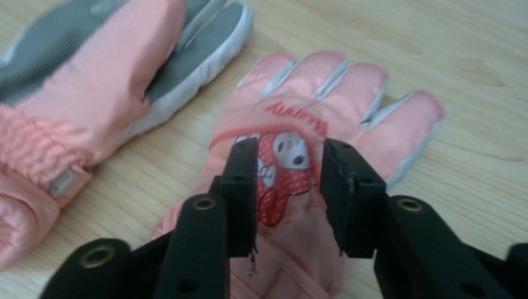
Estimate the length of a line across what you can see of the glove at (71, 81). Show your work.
True size ≈ 8.4 cm
Edge pixels: (24, 31), (126, 140)
Apparent size = √((126 - 24)² + (140 - 31)²) = 149 px
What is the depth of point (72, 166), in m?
0.126
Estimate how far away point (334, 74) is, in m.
0.161
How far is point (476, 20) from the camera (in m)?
0.241
